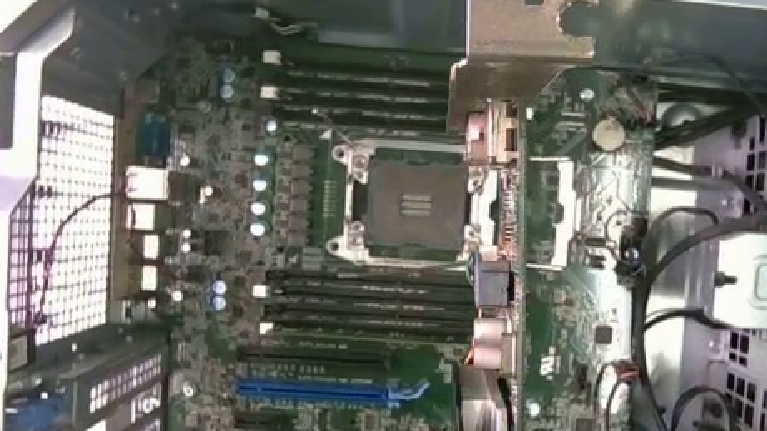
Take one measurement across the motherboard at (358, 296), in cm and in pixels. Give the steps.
Real size ≈ 29.5 cm
Edges: (128, 296), (628, 296)
Apparent size = 628 - 128 = 500 px
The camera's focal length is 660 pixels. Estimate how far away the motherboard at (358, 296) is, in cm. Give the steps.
Depth = focal length · real size / apparent size = 660 · 29.5 / 500 = 38.9 cm
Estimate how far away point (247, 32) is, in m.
0.369
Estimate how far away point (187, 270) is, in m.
0.386
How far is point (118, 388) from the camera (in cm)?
32.7
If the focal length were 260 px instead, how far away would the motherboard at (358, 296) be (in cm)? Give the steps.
Depth = focal length · real size / apparent size = 260 · 29.5 / 500 = 15.3 cm
